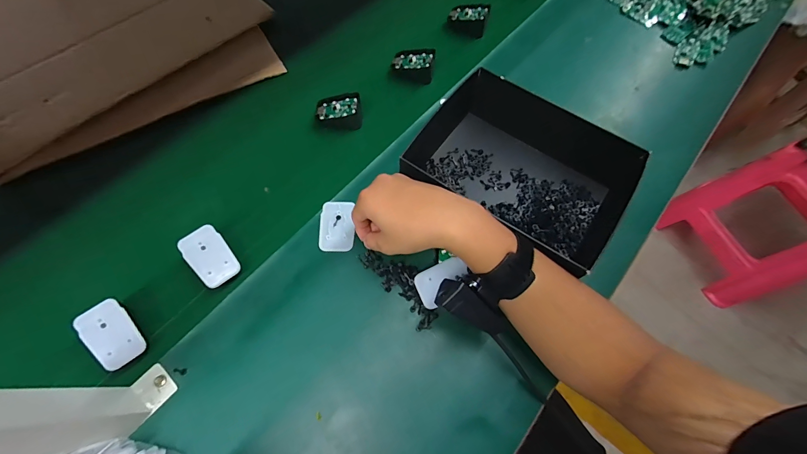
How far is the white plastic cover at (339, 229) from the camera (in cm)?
44.2
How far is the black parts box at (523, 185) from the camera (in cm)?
44.3
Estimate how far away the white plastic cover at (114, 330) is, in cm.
36.7
